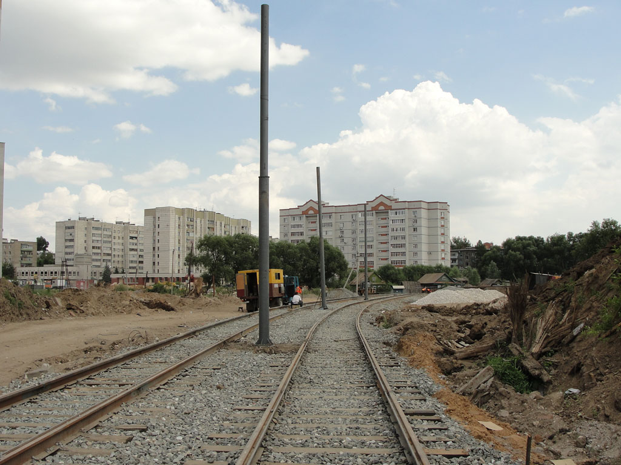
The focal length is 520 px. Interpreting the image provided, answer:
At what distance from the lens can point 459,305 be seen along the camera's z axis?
28.2m

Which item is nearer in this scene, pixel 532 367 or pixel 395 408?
pixel 395 408

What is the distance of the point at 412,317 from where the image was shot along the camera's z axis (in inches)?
816

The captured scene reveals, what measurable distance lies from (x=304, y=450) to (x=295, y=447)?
14 cm

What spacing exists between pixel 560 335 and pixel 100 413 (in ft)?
24.3

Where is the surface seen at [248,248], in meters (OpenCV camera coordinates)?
(-9.11, 2.38, 77.69)

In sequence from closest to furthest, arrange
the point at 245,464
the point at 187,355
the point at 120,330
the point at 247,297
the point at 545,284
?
the point at 245,464 → the point at 187,355 → the point at 545,284 → the point at 120,330 → the point at 247,297

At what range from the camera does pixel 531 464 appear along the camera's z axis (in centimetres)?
495

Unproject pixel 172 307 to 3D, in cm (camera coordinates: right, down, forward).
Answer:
(-775, 420, 2945)

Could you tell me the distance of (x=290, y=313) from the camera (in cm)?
2616

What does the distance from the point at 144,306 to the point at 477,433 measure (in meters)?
25.7

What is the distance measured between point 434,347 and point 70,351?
888 centimetres

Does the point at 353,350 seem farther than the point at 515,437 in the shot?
Yes

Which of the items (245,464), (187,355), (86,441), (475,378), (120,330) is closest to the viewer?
(245,464)

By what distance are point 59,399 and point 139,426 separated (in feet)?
7.08

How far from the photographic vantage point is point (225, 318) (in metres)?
24.7

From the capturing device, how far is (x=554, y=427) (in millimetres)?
6172

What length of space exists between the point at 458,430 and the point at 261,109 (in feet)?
33.9

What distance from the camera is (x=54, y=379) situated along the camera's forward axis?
8.09 m

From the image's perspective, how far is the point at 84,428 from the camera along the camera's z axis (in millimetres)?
5930

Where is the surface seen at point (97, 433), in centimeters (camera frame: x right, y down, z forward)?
(-235, 222, 579)

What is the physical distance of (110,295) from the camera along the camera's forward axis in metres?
28.8

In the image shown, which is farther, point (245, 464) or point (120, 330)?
point (120, 330)
